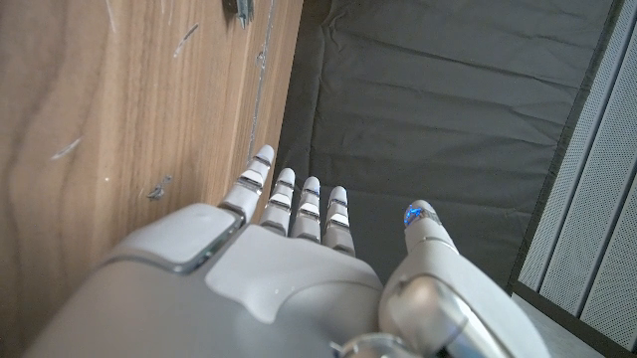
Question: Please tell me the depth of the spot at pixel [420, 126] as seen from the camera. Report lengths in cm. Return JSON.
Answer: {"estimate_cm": 64.0}

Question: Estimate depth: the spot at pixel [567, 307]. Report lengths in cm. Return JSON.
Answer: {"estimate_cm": 115.7}

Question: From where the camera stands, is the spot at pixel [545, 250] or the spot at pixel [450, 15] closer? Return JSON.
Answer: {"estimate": "spot at pixel [450, 15]"}

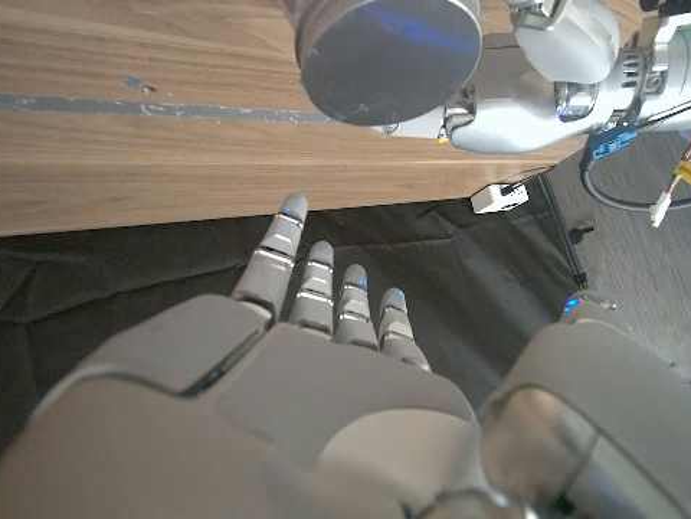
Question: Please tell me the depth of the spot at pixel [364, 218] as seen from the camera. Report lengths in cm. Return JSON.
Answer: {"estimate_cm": 68.3}

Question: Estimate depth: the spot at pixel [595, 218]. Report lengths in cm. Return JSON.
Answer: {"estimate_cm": 130.2}

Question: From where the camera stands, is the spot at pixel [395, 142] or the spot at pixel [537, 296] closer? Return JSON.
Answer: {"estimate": "spot at pixel [395, 142]"}

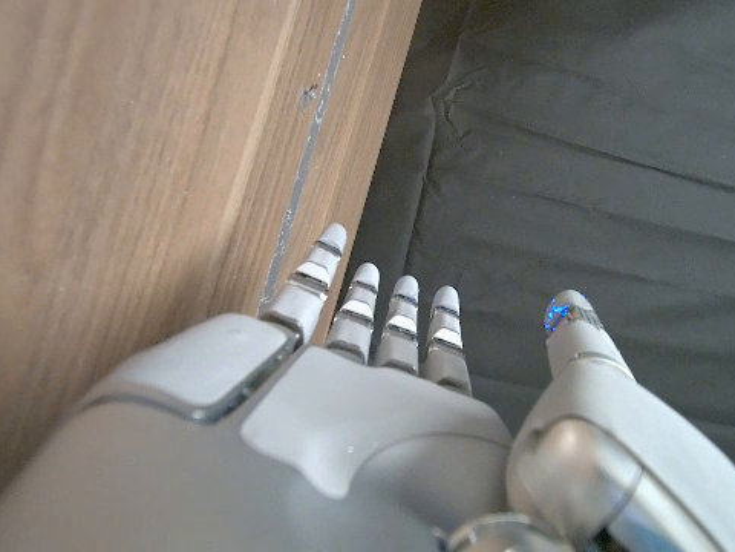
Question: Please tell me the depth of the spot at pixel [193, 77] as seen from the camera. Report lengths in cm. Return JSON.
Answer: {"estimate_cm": 15.9}

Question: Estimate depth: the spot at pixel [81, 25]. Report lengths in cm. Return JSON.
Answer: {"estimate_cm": 11.6}

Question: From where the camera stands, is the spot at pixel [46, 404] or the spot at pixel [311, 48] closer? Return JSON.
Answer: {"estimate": "spot at pixel [46, 404]"}

